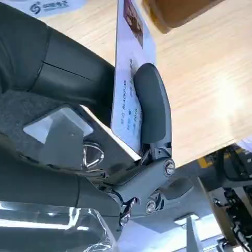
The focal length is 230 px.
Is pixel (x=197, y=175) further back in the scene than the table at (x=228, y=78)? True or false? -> true
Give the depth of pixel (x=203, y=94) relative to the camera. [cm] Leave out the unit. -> 40.3
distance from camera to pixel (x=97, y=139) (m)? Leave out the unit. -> 1.567
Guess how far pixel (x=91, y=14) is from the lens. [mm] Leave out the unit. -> 264
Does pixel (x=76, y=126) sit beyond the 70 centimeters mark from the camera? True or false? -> true
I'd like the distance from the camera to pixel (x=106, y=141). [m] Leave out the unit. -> 1.598
